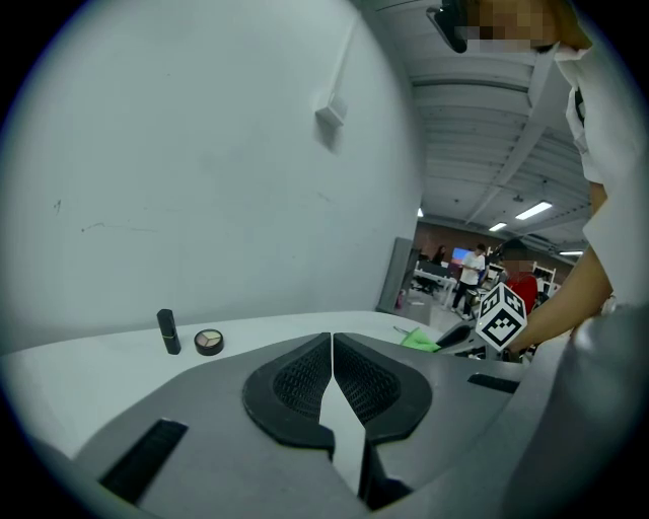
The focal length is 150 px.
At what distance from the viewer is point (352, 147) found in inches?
19.42

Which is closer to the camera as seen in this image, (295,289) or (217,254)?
(217,254)

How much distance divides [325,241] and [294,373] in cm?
46.6

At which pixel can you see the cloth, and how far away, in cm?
(418, 341), 29.4 cm

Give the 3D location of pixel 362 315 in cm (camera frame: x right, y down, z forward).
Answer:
(10.1, 16.7, 42.8)

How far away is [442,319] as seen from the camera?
2152 mm

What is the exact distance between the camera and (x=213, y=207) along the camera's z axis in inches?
9.40

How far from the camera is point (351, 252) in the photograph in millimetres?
675

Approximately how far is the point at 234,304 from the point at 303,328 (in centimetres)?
17.0

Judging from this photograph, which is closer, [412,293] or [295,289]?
[295,289]

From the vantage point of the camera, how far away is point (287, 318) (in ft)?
1.125

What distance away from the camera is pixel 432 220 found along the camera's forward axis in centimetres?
383.6

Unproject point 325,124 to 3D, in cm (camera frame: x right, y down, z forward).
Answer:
(-0.9, -40.4, 37.0)

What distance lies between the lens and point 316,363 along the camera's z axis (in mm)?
81

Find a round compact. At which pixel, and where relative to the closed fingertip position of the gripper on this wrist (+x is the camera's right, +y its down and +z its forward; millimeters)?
(208, 341), offset (-201, 79, 83)

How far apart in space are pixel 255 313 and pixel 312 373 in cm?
34.7

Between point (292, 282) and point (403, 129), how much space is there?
1279 mm

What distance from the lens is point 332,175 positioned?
1.493 ft

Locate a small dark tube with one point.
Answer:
(169,331)
